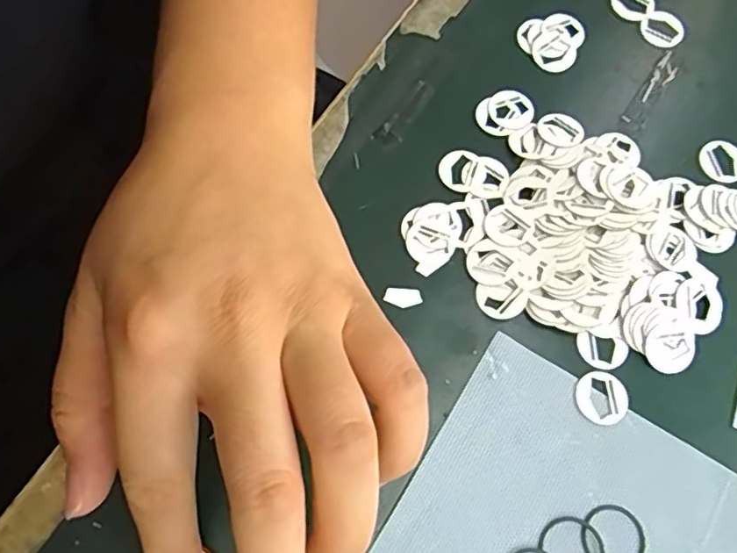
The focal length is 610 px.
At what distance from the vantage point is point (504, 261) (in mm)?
226

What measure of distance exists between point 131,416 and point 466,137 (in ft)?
0.536

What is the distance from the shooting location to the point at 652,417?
0.216m

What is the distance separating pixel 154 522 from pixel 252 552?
34mm

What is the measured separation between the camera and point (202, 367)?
14.8 centimetres

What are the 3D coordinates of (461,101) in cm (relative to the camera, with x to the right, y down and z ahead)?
(3.8, -7.2, 25.0)

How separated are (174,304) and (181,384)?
0.066 feet

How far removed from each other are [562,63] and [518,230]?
0.081 metres

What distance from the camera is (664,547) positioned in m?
0.203

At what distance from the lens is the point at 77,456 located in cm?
16.8

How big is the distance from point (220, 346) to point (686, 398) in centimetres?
16.6

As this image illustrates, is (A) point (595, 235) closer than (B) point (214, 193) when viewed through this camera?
No

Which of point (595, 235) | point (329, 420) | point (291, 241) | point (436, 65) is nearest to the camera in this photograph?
point (329, 420)

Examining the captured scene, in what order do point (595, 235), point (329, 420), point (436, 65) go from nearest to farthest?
point (329, 420) < point (595, 235) < point (436, 65)

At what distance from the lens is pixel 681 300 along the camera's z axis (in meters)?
0.226

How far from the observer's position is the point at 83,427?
16.9 cm

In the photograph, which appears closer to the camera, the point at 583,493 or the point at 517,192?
the point at 583,493

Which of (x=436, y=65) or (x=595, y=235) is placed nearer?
(x=595, y=235)

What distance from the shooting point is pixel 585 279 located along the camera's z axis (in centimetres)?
22.3

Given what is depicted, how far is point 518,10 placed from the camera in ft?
0.860

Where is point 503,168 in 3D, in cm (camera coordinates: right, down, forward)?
(5.2, -4.2, 23.9)

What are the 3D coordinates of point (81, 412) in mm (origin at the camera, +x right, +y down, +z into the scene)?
(-82, 39, 170)

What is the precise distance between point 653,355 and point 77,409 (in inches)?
7.55
